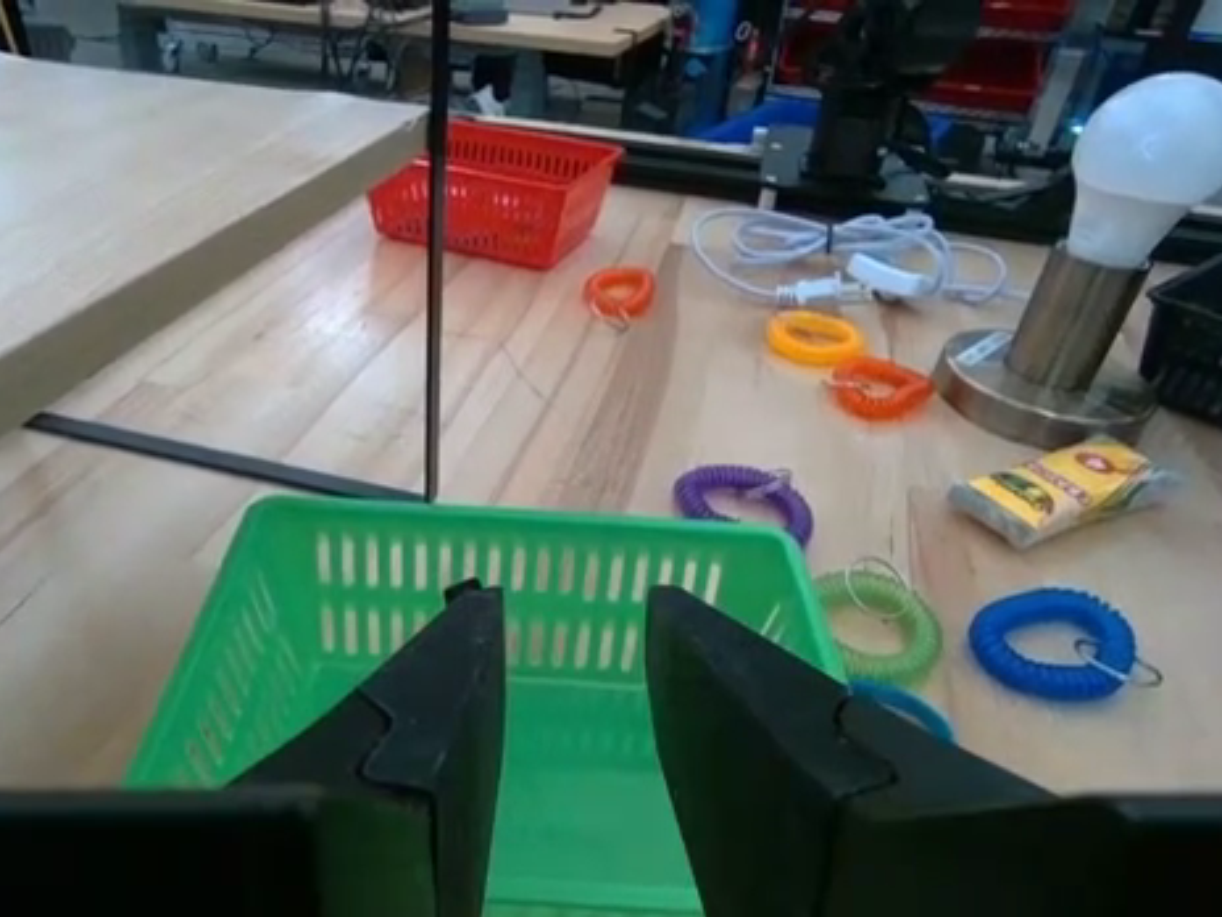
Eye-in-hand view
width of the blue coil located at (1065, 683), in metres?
Looks like 0.055 m.

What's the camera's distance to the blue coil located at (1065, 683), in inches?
Estimated at 10.6 in.

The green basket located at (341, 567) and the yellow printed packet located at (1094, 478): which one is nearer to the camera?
That's the green basket.

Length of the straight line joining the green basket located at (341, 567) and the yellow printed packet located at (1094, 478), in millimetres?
Just about 305 mm.

